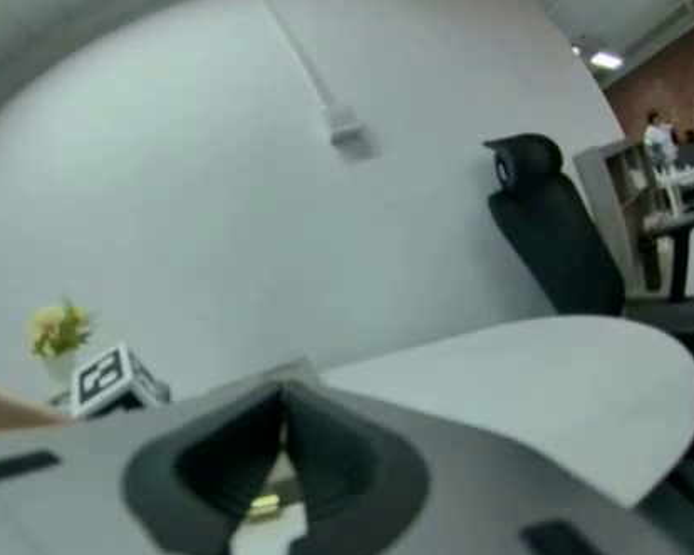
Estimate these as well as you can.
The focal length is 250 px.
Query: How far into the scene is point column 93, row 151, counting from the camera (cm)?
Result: 46.4
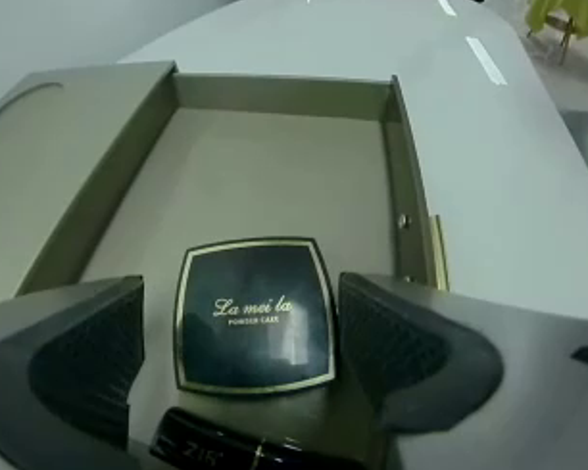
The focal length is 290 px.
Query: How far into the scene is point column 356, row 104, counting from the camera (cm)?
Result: 20.3
